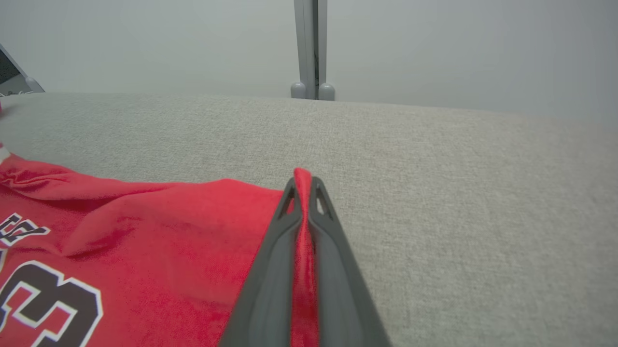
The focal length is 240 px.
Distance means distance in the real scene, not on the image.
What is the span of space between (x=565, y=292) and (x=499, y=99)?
1.645 ft

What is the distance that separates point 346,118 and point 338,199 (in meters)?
0.12

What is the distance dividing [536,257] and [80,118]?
1.541 ft

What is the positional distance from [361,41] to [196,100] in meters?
0.34

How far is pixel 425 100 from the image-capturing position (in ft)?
1.73

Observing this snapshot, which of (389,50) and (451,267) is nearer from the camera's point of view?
(451,267)

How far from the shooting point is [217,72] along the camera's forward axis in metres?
0.59

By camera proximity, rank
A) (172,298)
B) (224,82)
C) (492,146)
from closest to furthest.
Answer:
(172,298)
(492,146)
(224,82)

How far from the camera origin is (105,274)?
13.5cm

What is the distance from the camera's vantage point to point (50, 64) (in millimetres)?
690

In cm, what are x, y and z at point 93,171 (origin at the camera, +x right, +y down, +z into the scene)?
(-19.3, 0.0, 20.6)

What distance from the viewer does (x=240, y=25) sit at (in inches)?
19.63

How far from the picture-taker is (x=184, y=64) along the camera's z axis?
59.6 cm

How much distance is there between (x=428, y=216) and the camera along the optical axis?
160 millimetres

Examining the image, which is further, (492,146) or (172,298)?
(492,146)

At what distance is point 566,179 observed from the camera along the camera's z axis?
0.18 meters

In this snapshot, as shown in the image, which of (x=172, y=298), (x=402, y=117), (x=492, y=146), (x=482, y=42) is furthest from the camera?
(x=482, y=42)

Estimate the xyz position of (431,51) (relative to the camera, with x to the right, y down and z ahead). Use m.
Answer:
(0.243, -0.235, 0.455)

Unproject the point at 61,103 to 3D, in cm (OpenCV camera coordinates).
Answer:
(-36.8, -10.1, 33.4)

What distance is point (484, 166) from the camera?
0.19m

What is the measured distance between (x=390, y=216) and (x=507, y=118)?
213mm

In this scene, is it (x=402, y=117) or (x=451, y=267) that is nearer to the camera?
(x=451, y=267)

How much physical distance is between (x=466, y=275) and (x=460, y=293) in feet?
0.04
